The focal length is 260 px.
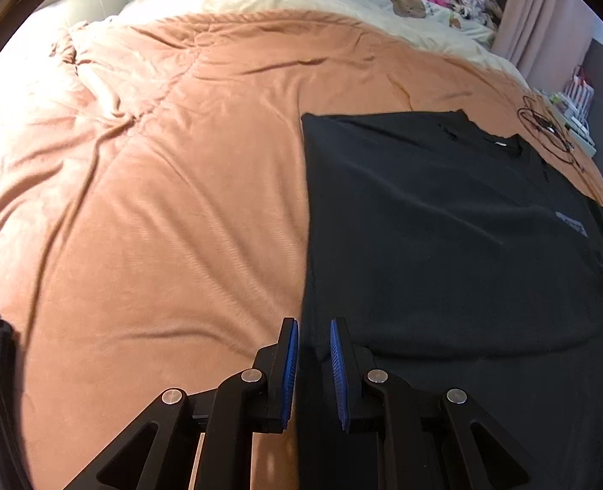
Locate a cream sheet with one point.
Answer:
(309,1)

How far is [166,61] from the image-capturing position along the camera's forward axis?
40.0 centimetres

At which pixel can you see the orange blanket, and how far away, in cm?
(161, 217), 19.9 cm

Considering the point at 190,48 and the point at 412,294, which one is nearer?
the point at 412,294

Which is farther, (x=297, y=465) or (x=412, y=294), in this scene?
(x=412, y=294)

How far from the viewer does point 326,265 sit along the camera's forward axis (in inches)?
7.08

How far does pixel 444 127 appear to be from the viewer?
0.295 meters

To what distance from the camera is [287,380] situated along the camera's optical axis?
76 millimetres

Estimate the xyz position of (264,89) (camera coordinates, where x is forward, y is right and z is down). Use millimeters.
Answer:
(331, -55, -228)

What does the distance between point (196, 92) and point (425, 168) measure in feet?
1.120

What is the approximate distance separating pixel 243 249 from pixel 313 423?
126 mm

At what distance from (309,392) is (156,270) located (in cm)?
13.7

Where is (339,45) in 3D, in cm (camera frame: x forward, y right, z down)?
(43.7, 7.6, -43.0)

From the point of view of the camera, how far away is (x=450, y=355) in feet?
0.469

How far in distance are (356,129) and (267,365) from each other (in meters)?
0.264

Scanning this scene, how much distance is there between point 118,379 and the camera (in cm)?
12.6

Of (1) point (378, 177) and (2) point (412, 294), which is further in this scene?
(1) point (378, 177)

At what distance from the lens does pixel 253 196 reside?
8.46 inches

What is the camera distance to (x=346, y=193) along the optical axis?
0.213 meters
